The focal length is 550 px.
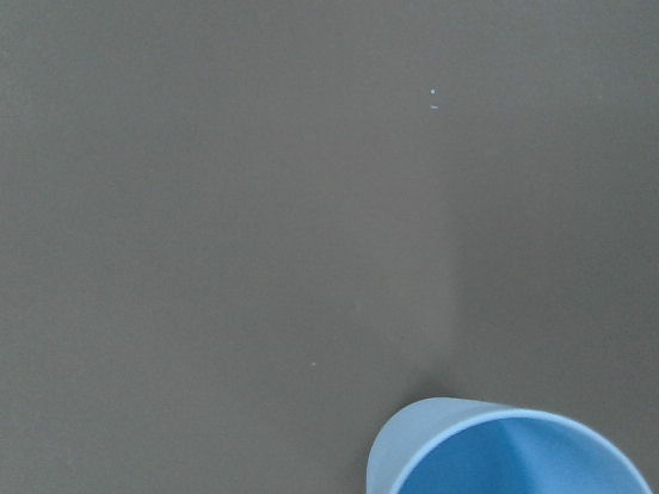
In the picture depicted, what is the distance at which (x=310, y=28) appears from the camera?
0.237 m

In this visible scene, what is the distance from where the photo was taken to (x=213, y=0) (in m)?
0.236

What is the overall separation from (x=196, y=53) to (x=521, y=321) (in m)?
0.177

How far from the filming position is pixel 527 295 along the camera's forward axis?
0.758ft

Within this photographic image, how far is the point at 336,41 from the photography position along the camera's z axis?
237 mm

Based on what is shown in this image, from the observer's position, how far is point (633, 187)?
236 mm

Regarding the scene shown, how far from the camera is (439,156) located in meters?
0.234

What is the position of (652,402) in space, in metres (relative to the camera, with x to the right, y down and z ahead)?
(0.134, 0.065, 0.229)

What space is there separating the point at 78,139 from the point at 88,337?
81 millimetres

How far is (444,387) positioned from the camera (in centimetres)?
22.6

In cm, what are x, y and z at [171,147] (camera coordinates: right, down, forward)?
(-6.6, -4.2, 23.1)

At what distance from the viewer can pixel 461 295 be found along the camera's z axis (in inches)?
9.06

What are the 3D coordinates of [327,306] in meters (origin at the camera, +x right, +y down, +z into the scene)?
(-0.001, 0.024, 0.228)

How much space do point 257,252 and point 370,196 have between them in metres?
0.053

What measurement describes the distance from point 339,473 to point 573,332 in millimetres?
112

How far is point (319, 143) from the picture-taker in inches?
9.18

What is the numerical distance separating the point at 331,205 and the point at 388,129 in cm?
4.1

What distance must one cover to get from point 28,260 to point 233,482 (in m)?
0.122
